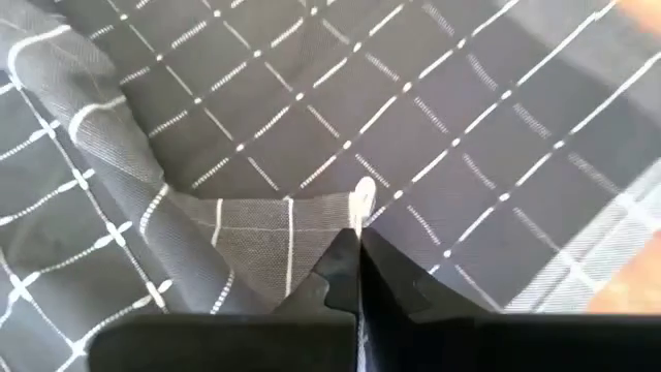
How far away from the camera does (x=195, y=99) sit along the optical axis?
15.3 centimetres

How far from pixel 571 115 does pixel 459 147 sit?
0.052 metres

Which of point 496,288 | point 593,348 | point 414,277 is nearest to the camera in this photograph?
point 593,348

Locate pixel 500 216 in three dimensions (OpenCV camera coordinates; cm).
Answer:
(7.0, 1.2, 13.7)

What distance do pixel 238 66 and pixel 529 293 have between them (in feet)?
0.518

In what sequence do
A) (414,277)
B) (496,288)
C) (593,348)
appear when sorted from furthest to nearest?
(496,288)
(414,277)
(593,348)

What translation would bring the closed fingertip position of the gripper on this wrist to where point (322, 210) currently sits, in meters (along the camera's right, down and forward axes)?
(-0.014, -0.009, 0.031)

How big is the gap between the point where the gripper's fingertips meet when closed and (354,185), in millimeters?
38

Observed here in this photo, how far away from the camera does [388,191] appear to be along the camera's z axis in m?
0.141

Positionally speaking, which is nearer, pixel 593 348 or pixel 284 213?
pixel 593 348

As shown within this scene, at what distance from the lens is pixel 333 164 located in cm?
14.4

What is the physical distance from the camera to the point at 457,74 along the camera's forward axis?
0.492 feet

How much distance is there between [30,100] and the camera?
0.512 ft

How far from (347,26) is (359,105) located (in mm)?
41

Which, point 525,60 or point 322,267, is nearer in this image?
point 322,267

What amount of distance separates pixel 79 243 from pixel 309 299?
132mm

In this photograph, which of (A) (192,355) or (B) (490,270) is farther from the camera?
(B) (490,270)

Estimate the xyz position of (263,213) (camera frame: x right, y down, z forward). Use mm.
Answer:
(-28, 11, 141)

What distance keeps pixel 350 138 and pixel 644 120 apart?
0.414 feet

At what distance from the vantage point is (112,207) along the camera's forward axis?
0.145 metres

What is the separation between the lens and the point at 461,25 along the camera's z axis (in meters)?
0.154

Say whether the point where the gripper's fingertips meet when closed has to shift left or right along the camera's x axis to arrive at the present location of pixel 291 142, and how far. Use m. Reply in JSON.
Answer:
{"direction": "left", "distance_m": 0.027}

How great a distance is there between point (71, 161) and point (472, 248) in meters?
0.179

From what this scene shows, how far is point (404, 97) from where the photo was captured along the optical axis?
0.489 ft

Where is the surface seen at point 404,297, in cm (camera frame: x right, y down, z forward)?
(1.4, 2.1, 6.3)

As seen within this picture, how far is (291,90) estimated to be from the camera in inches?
5.98

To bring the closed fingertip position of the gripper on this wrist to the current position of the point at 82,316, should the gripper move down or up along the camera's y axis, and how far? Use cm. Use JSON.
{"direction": "down", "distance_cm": 3.4}
